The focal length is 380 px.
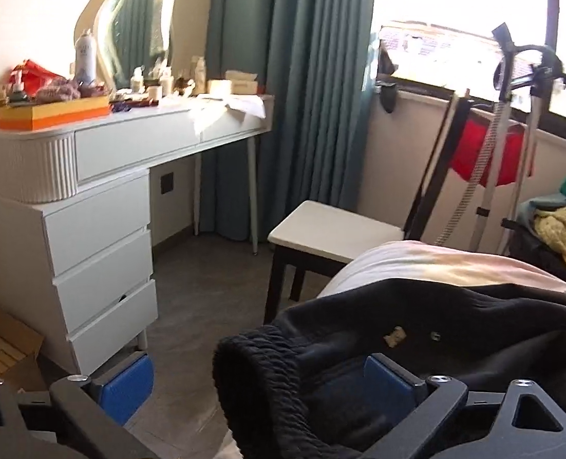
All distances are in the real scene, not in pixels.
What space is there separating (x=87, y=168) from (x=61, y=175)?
0.08 meters

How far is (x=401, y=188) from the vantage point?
1.71m

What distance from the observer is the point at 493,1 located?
4.552 ft

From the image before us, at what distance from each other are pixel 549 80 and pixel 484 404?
43.10 inches

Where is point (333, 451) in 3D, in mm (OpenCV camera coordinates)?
(36, 147, 224)

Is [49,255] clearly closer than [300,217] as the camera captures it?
Yes

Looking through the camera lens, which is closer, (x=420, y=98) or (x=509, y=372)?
(x=509, y=372)

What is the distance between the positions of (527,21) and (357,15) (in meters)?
0.85

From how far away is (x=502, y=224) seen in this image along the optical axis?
1.05 m

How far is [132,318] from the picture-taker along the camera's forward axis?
1.07 meters

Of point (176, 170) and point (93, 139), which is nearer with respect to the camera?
point (93, 139)

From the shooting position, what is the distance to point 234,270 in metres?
1.75

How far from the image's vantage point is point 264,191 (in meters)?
1.87

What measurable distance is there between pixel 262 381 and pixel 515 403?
0.650 ft

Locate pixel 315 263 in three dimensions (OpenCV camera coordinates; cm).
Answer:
(9.3, 9.9, 110.7)

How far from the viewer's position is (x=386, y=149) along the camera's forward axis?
1686mm

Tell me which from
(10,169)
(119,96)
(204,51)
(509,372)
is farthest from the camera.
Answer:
(204,51)

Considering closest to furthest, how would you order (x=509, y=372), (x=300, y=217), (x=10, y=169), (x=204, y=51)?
(x=509, y=372), (x=10, y=169), (x=300, y=217), (x=204, y=51)

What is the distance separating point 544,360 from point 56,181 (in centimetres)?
89.3

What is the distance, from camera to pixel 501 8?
1384 mm

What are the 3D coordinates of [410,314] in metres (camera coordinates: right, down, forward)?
(0.132, 0.085, 0.374)

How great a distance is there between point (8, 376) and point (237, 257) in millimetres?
1232

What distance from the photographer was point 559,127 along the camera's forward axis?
1.40 meters
